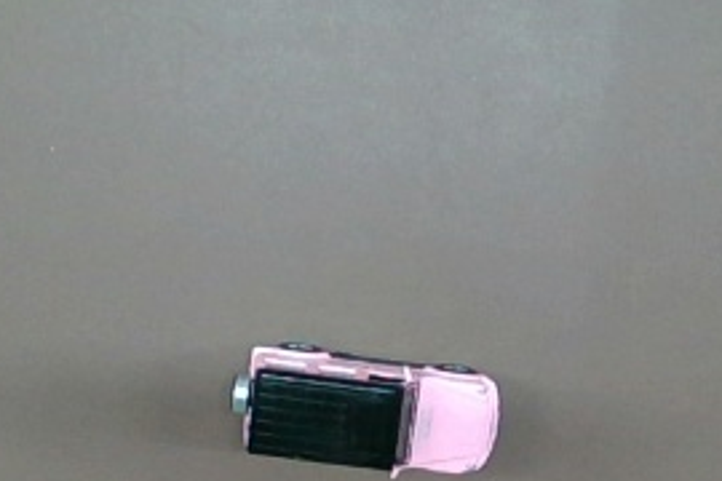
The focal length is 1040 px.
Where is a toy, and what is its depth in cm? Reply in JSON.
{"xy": [308, 402], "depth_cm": 48.1}
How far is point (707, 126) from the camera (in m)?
0.516
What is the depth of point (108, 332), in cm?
53.5
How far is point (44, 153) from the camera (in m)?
0.522
